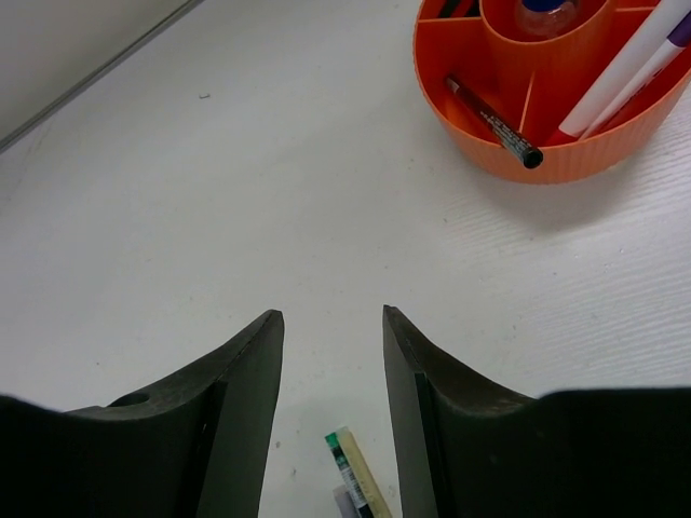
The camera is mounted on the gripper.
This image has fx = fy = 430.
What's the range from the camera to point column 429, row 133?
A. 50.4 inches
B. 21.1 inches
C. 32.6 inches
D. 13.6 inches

D. 13.6 inches

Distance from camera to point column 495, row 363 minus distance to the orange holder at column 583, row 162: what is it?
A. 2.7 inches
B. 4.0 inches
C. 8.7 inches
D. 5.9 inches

A. 2.7 inches

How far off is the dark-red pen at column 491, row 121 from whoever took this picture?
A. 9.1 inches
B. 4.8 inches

A. 9.1 inches

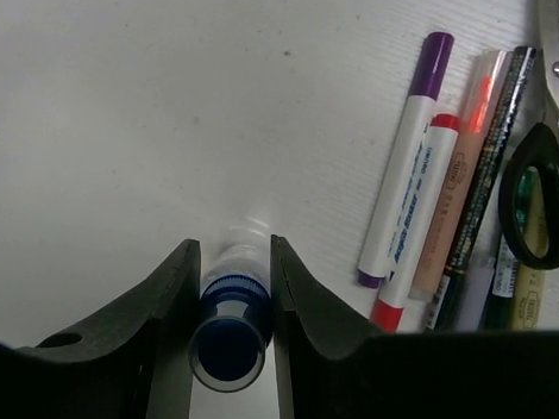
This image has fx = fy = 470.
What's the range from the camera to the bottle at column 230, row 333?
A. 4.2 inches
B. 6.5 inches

A. 4.2 inches

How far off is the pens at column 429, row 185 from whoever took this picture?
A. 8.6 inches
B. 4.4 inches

A. 8.6 inches

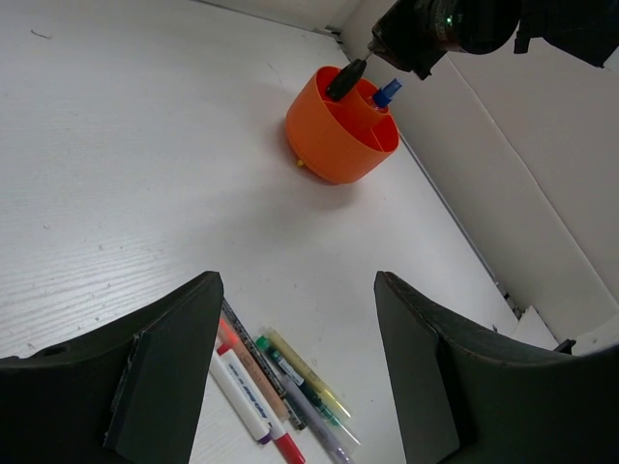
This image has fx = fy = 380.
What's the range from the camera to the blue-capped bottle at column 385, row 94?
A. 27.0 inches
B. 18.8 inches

B. 18.8 inches

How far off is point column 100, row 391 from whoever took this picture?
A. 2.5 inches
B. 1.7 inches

A. 2.5 inches

